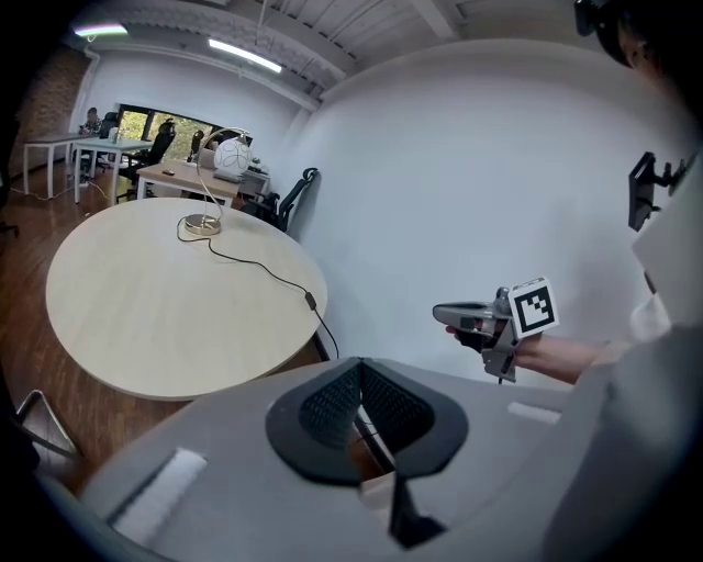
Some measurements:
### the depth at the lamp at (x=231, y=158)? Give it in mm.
393 mm

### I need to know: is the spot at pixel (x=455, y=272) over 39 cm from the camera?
Yes

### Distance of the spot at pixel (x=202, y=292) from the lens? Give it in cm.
33.0 cm

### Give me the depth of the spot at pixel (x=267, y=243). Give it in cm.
70.2 cm

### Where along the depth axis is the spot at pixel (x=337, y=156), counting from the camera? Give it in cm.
138.5 cm

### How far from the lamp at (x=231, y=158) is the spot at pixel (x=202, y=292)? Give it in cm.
43.4 cm

